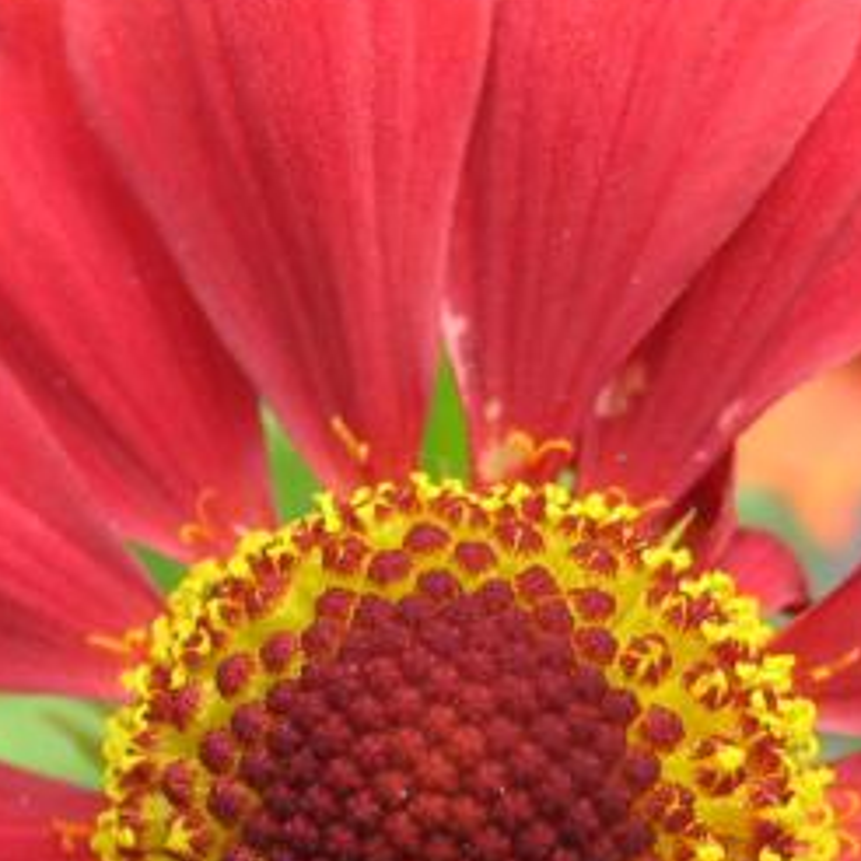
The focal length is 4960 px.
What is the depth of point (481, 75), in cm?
13.7
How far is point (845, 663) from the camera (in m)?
0.138
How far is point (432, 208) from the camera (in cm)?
13.7
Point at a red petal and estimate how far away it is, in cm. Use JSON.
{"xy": [628, 99], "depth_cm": 13.7}
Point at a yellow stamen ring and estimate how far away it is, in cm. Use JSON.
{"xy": [463, 820], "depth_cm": 13.1}
